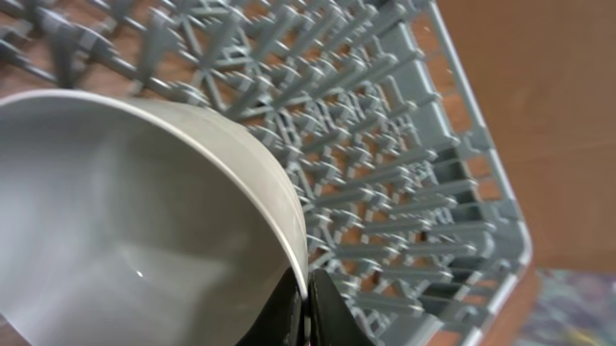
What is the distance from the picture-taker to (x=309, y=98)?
0.33 metres

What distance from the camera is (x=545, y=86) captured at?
489mm

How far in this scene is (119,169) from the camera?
0.408 feet

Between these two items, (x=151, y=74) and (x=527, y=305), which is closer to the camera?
(x=151, y=74)

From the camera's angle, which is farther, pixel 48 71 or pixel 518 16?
pixel 518 16

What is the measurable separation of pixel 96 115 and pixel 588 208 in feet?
2.17

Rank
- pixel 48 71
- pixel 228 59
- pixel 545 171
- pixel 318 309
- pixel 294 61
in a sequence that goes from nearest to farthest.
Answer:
pixel 318 309
pixel 48 71
pixel 228 59
pixel 294 61
pixel 545 171

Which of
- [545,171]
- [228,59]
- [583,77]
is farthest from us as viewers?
[545,171]

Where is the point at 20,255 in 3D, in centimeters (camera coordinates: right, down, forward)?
(-9.9, 2.9, 10.8)

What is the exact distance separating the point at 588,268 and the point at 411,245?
1.297 feet

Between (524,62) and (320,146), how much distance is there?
42.3 centimetres

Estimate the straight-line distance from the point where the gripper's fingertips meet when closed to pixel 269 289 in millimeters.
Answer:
39

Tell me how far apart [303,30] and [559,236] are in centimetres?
56.0

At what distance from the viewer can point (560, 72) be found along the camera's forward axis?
1.541ft

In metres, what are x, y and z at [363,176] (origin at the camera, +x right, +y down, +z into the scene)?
(0.062, 0.005, 0.334)

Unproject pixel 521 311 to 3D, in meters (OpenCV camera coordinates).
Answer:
(0.370, 0.241, 0.529)

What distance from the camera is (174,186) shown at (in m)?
0.13

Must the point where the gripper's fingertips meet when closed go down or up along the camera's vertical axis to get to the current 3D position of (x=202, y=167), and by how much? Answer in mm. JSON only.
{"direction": "up", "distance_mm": 36}

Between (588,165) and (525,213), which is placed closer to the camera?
(588,165)

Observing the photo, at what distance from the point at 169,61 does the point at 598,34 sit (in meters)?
0.55

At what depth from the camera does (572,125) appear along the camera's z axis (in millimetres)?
480

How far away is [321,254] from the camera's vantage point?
312mm

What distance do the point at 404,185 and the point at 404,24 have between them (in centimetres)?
20.2

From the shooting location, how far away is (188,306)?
0.14m

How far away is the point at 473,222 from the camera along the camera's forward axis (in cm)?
40.2

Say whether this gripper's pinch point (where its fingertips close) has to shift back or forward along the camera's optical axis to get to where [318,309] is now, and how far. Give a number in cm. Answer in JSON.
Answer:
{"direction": "back", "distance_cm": 2.7}

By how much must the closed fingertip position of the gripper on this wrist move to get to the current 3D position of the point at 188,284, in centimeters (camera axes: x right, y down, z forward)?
(-5.3, 1.7, 4.6)
